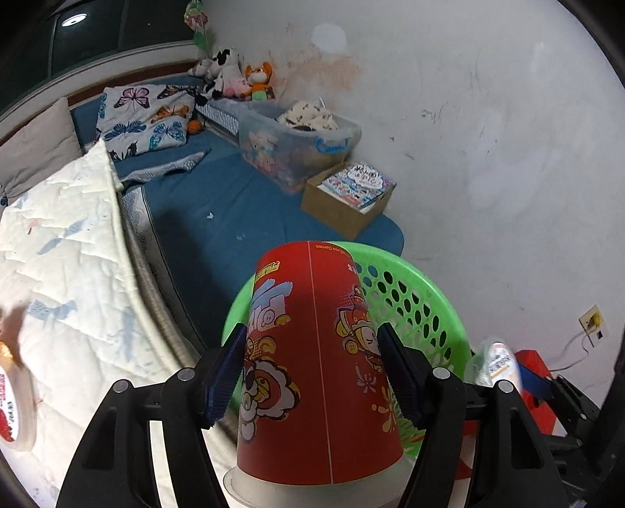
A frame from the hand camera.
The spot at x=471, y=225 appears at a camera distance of 65.0cm.
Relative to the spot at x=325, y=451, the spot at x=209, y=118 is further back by 99.2cm.
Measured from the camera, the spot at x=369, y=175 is 80.6cm away.
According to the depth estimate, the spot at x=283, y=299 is 10.5cm from the camera.
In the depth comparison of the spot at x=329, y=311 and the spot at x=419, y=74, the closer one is the spot at x=329, y=311.
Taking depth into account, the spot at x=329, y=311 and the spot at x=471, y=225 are 76.8cm apart.
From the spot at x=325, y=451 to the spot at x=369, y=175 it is 86.4cm.
